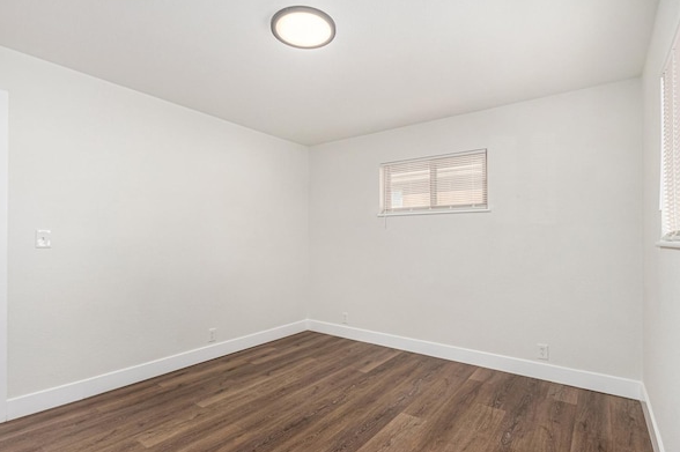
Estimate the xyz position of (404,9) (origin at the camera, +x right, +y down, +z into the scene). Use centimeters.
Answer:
(37, -125, 197)

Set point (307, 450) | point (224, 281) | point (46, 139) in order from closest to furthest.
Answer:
point (307, 450) < point (46, 139) < point (224, 281)

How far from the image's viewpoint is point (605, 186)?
2.81m

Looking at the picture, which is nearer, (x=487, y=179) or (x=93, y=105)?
(x=93, y=105)

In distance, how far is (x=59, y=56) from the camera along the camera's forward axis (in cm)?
256

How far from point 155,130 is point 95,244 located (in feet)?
3.88

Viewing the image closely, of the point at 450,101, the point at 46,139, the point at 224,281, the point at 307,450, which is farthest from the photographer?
the point at 224,281

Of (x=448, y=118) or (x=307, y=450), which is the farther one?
(x=448, y=118)

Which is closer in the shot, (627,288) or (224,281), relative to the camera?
(627,288)

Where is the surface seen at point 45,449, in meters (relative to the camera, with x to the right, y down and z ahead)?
(-1.79, 1.36, 2.07)

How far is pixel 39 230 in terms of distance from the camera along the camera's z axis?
2579 mm

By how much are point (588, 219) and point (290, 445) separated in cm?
296

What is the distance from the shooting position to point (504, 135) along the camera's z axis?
331 cm

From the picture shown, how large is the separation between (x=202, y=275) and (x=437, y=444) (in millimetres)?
2714

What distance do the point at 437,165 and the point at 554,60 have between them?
4.91 feet

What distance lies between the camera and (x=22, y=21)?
2160mm

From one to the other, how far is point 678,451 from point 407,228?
109 inches

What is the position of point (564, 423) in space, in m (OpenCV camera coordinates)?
(1.57, 1.38, 2.28)

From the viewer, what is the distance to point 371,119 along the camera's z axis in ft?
12.4

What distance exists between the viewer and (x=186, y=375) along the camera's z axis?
322 cm

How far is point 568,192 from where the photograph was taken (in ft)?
9.75

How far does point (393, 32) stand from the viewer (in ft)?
7.14

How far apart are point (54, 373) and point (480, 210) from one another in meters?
3.92
